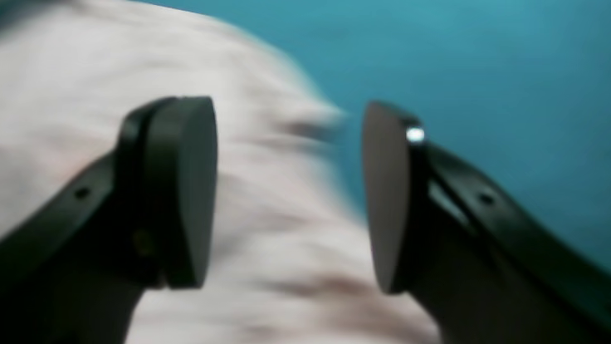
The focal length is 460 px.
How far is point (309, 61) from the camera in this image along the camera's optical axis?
0.353 m

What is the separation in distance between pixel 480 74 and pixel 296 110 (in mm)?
128

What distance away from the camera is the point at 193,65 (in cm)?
36.8

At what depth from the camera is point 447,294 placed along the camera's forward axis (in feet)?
0.274

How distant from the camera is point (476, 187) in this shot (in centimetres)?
8.0

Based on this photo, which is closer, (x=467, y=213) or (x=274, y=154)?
(x=467, y=213)

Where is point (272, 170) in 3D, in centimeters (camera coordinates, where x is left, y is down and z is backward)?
(2.2, -0.1, -30.1)

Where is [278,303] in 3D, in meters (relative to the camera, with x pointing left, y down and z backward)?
(0.015, 0.070, -0.250)

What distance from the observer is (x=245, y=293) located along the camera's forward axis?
0.257m

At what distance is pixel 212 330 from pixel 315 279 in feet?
0.202

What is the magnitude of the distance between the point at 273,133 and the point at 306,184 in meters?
0.050

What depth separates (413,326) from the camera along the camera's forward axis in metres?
0.244

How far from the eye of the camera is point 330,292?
9.88 inches

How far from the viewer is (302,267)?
10.22 inches

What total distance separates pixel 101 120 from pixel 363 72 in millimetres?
208

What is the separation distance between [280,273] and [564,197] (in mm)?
165

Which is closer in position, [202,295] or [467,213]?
[467,213]

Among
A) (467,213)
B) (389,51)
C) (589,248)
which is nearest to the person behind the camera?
(467,213)

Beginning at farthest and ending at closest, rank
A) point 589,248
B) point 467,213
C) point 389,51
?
1. point 389,51
2. point 589,248
3. point 467,213

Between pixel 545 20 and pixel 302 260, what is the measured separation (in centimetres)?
23.8

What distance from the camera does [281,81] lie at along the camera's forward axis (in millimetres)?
345

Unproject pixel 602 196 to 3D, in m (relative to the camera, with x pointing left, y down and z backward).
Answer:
(-0.162, 0.013, -0.257)

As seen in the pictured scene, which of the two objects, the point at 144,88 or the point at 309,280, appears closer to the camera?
the point at 309,280
